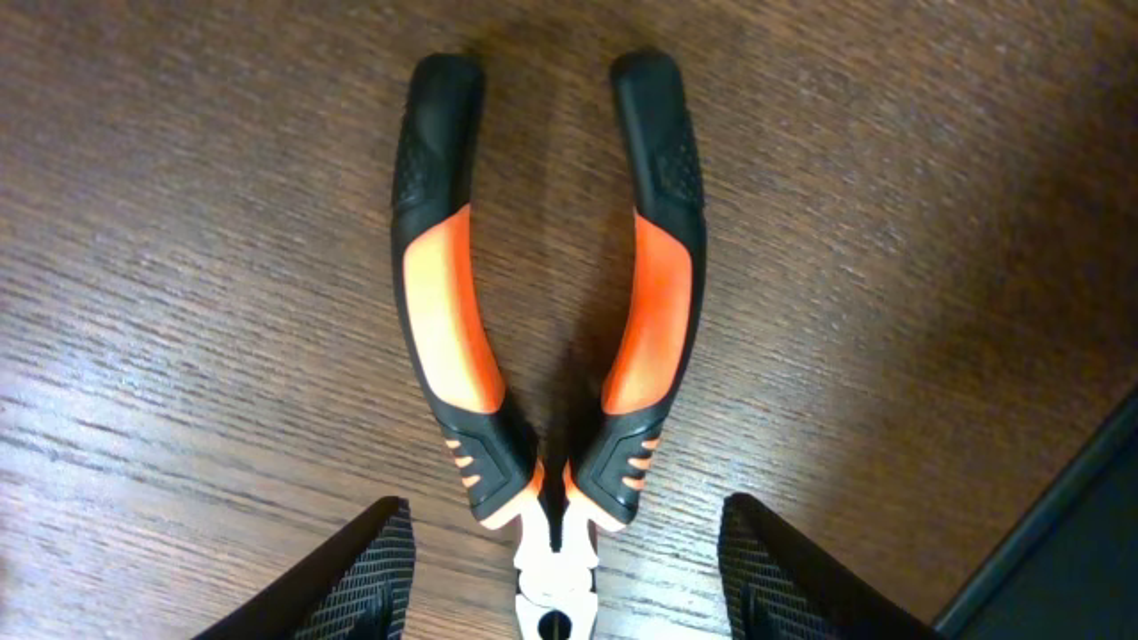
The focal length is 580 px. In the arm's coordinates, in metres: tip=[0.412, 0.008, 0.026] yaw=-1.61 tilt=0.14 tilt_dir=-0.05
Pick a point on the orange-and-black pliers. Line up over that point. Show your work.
Orange-and-black pliers: at (491, 441)
Going straight down, the gripper lands at: (566, 450)
Gap right in the image ≈ -0.014 m
Gap up in the image ≈ 0.006 m
Image right, in the arm's axes = (cos(yaw), sin(yaw)) = (cos(-1.61), sin(-1.61)) = (-0.039, -0.999)
Image up, in the arm's axes = (-sin(yaw), cos(yaw)) = (0.999, -0.039)
Move = gap right * image right + gap up * image up = -0.014 * (-0.039, -0.999) + 0.006 * (0.999, -0.039) = (0.007, 0.014) m
Goal = tip + move = (0.412, 0.008) + (0.007, 0.014) = (0.419, 0.022) m
Distance to move = sqrt(0.007^2 + 0.014^2) = 0.016 m
Already lined up (within 0.02 m)? 0.016 < 0.02, so yes
